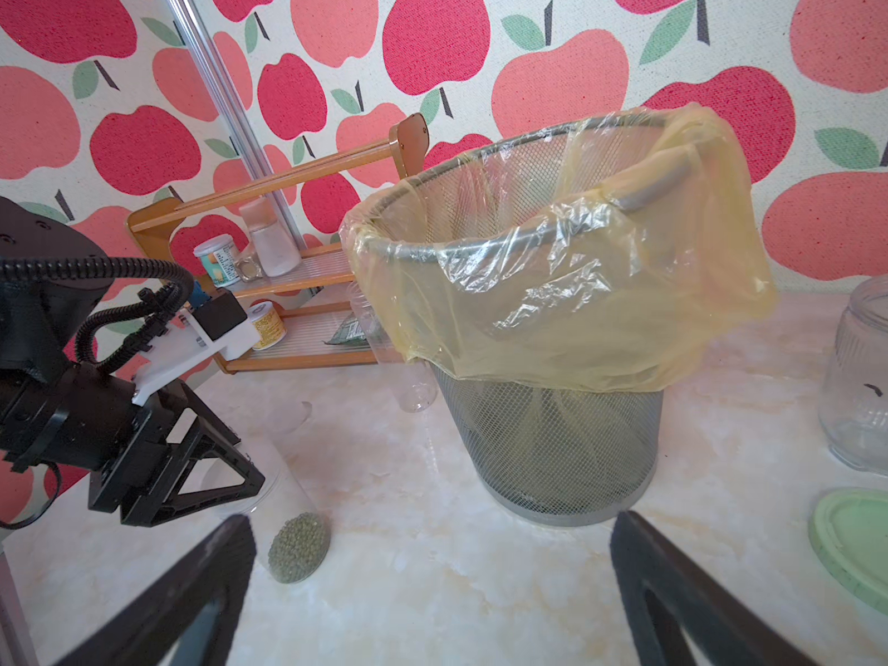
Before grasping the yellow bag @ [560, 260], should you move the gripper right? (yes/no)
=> Yes
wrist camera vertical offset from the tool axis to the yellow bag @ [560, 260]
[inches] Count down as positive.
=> -1.4
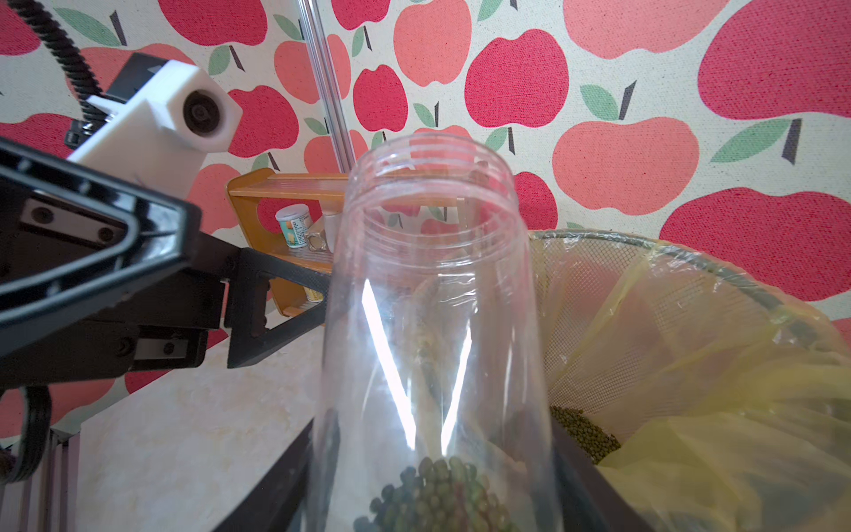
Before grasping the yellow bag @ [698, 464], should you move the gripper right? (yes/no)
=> Yes
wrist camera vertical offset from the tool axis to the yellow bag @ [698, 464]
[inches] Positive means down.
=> +1.6
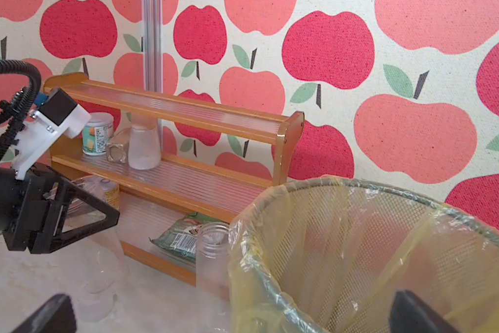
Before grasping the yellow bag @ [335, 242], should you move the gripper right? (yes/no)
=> Yes
